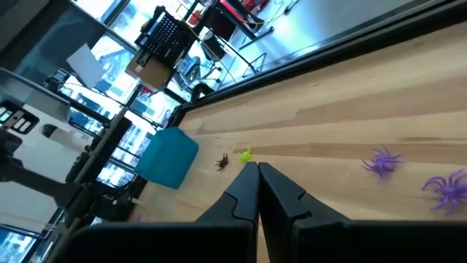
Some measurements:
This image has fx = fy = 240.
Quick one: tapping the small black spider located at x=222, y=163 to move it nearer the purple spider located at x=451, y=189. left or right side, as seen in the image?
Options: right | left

left

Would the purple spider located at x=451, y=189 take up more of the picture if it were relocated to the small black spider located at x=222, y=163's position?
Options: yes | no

no

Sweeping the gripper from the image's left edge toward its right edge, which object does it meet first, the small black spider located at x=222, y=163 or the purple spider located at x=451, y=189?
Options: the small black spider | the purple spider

the small black spider

